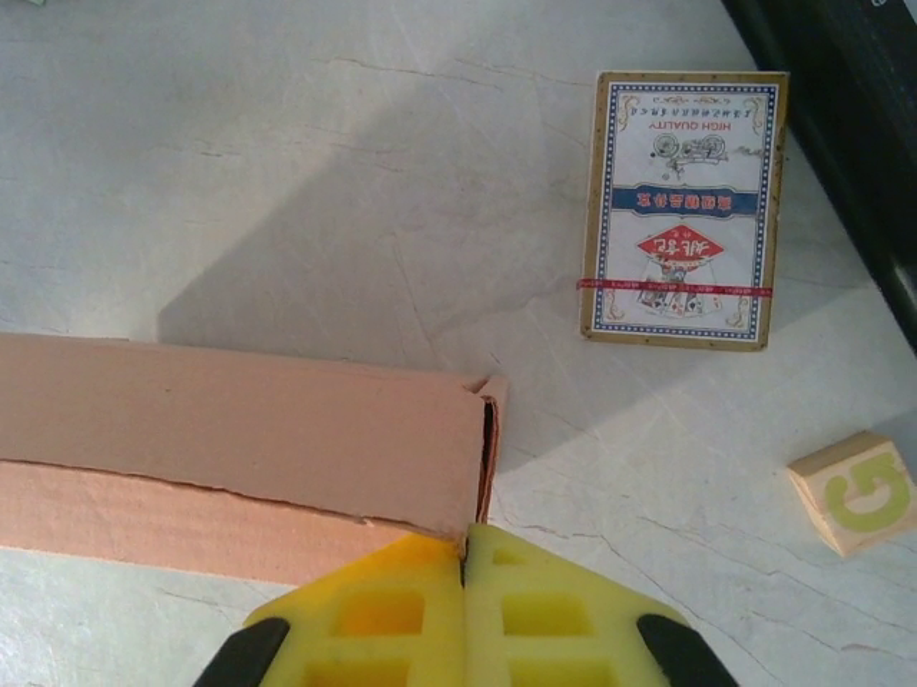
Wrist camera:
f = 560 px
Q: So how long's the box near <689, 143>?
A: 8.7 cm.
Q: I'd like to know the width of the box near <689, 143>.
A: 5.8 cm.
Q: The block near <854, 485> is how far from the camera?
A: 18.0 cm.
